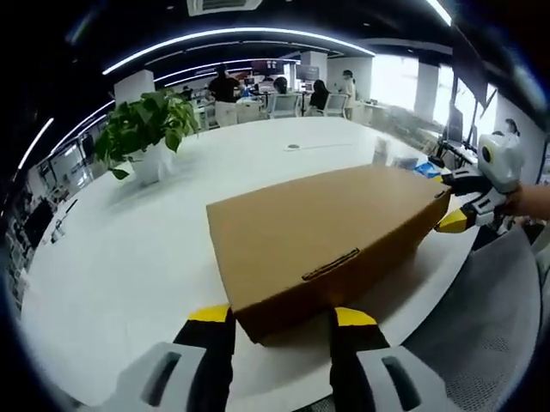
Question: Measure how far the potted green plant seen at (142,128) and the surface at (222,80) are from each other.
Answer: 97.9 inches

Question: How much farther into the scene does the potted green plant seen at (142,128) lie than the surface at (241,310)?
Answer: 8.9 inches

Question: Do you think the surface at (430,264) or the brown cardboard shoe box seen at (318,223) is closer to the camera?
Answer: The brown cardboard shoe box seen at (318,223)

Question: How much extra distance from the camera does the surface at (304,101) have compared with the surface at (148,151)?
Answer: 106.1 inches

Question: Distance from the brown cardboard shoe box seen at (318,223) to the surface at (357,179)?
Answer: 4.1 inches

